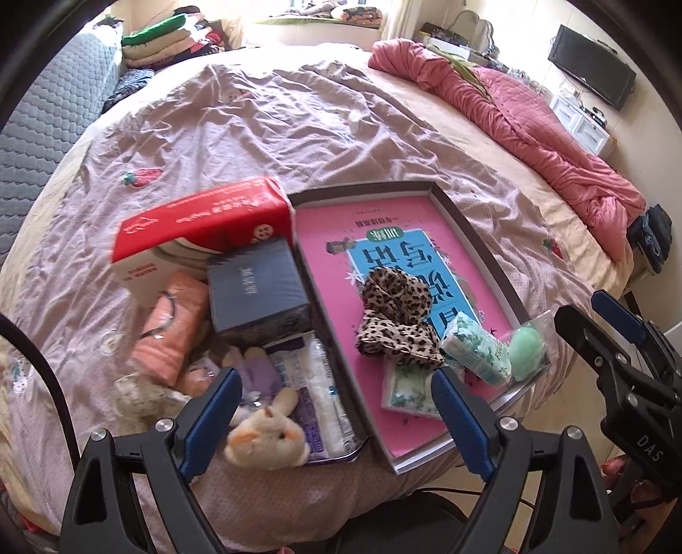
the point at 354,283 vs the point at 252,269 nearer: point at 252,269
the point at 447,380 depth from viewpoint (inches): 3.9
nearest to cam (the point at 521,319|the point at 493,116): point at 521,319
